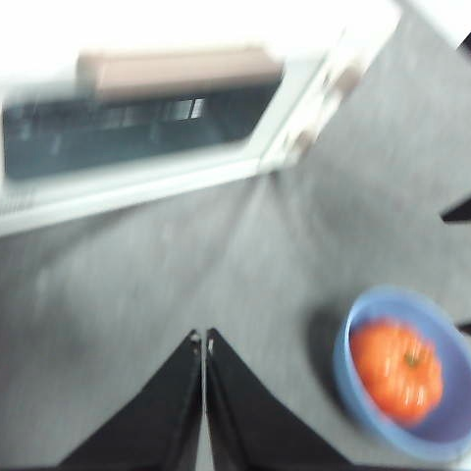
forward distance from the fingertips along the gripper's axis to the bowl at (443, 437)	18.1 centimetres.
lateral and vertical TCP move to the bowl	Right: 20.2 centimetres; down: 22.1 centimetres.
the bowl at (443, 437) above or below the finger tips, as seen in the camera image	Below.
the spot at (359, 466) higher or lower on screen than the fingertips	Lower.
